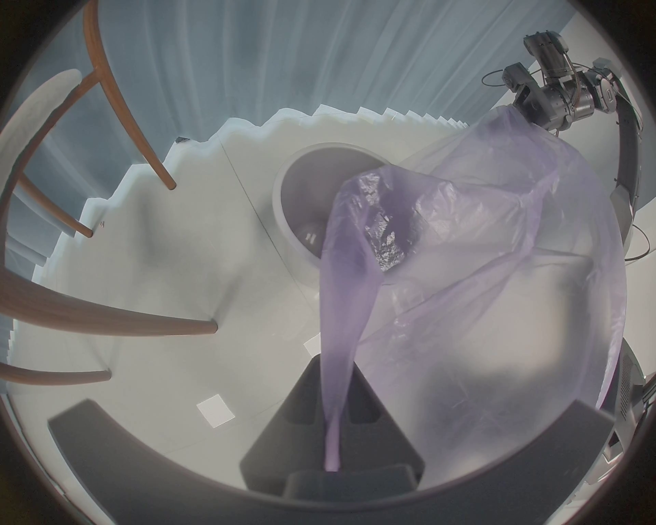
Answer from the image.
The z-distance from the camera to pixel column 243, row 243 is 41 cm.
The range from the camera to pixel column 298, row 191 is 29 cm.
The depth at pixel column 260, row 218 is 44 cm.
Between pixel column 237, row 128 and pixel column 212, row 242, the one more in the foreground is pixel column 212, row 242.
The distance between the camera and pixel column 178, row 322 comes out to 20 cm.
From pixel column 237, row 128 to pixel column 212, row 242 it is 46 cm.
Straight-line distance, pixel column 260, row 218 to pixel column 205, row 313: 27 cm.
As the crow flies, pixel column 243, row 243 to pixel column 178, row 322 is 25 cm.
